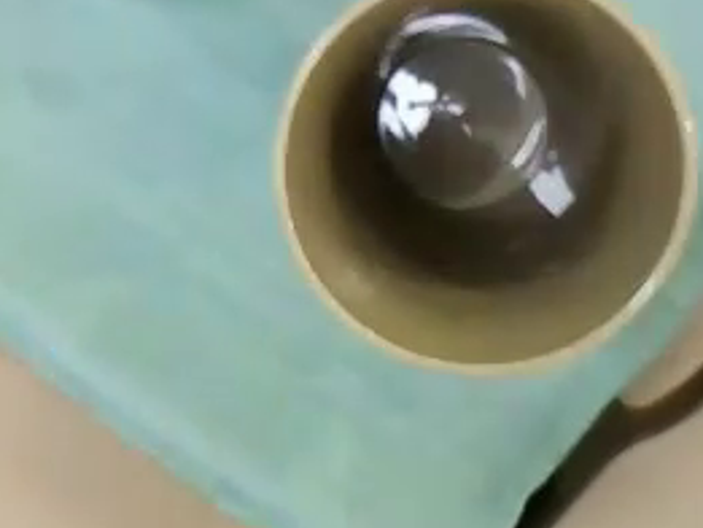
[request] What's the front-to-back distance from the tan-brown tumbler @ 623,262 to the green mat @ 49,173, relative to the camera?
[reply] roughly 0.149 m
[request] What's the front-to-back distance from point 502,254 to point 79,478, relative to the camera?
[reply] roughly 0.106 m
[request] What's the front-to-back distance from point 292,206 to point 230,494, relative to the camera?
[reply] roughly 0.195 m
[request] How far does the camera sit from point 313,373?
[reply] roughly 0.370 m
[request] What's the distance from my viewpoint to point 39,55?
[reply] roughly 0.358 m
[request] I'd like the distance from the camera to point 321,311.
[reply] roughly 0.368 m
